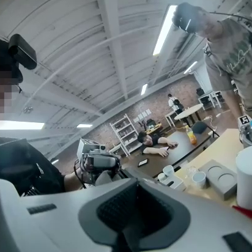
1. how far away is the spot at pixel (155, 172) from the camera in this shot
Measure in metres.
0.823 m
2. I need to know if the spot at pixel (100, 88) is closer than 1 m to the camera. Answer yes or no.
no
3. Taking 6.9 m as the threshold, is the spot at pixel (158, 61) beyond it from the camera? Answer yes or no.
no
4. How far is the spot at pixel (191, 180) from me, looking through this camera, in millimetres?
433 mm
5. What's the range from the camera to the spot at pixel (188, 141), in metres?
0.961 m
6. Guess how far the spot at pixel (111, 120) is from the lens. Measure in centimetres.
467.4 cm
